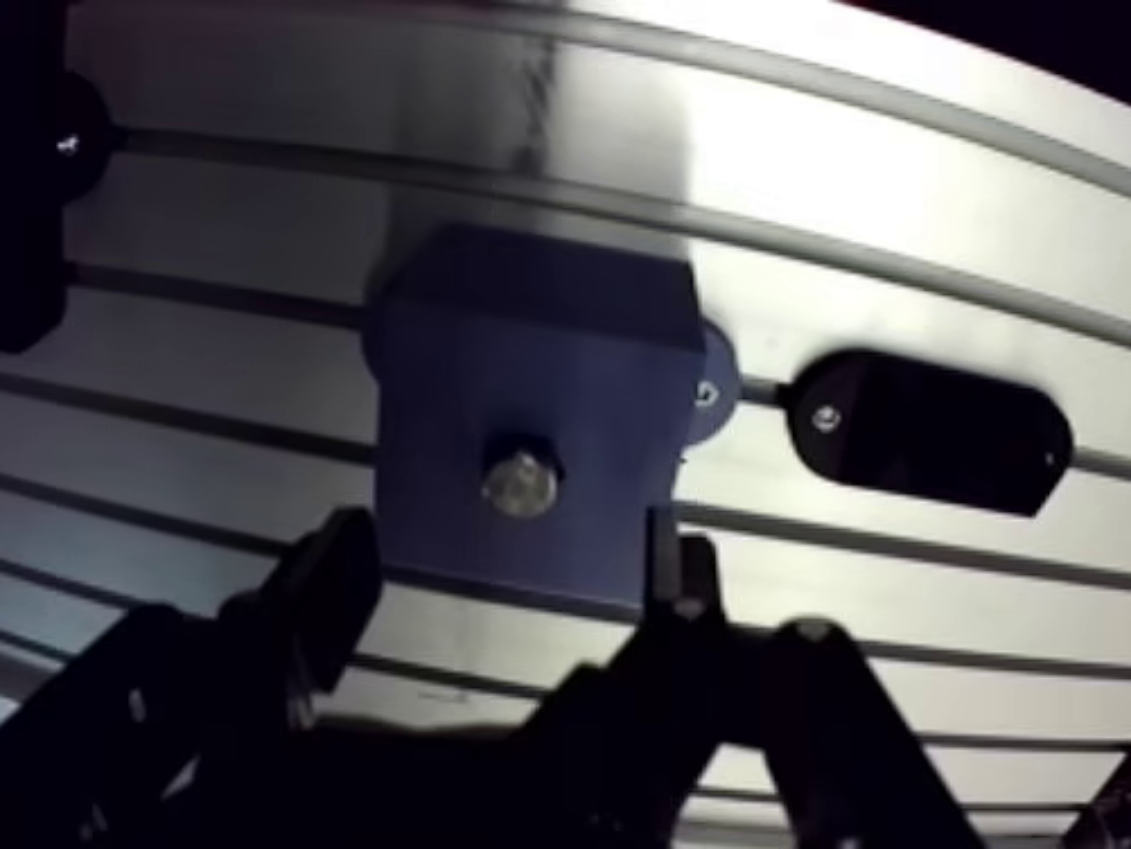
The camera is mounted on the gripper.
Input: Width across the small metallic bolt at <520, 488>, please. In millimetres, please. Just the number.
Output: 17
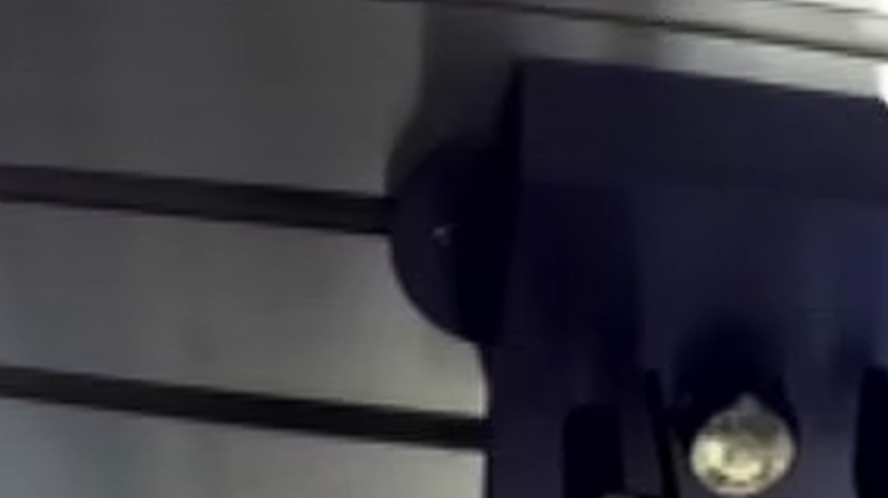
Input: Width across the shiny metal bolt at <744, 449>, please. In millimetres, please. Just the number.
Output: 15
